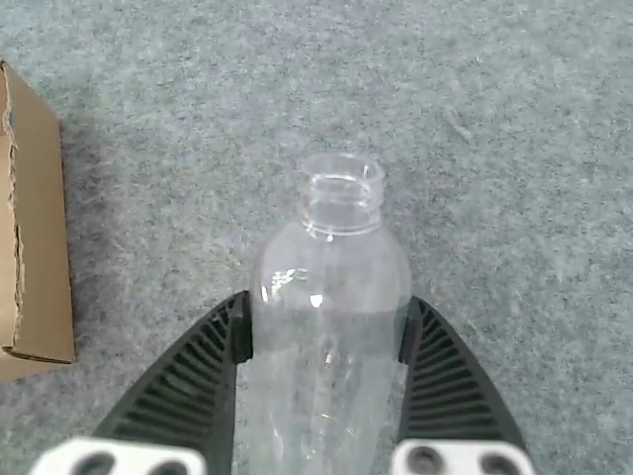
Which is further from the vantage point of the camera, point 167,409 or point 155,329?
point 155,329

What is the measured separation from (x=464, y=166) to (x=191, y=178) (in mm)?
170

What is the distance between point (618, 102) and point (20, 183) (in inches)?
14.17

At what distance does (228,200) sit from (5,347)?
13.3cm

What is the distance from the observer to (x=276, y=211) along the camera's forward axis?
0.268 meters

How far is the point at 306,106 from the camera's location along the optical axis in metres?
0.300

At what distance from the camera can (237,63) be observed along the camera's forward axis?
0.316 m

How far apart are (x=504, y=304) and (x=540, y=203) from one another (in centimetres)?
7.0

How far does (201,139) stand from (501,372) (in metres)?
0.225

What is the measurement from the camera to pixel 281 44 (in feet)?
1.060

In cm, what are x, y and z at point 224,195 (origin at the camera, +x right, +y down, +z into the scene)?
(-6.3, -2.6, 27.2)

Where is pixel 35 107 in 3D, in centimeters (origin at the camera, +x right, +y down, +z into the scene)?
(-16.9, -7.6, 25.9)

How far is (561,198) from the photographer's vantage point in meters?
0.269

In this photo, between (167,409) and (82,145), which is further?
(82,145)

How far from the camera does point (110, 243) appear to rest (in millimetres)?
260

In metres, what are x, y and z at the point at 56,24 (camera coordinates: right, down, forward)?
(-0.203, -0.162, 0.335)

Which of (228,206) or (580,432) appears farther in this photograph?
(228,206)

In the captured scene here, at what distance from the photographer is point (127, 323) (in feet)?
0.791

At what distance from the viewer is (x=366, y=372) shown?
15.0 cm

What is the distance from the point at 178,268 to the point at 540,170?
0.226 meters

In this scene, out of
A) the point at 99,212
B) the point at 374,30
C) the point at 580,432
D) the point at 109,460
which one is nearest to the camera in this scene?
the point at 109,460

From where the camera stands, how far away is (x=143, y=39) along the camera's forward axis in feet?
1.073

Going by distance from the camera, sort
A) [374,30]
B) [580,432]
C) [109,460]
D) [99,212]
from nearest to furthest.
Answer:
[109,460] < [580,432] < [99,212] < [374,30]
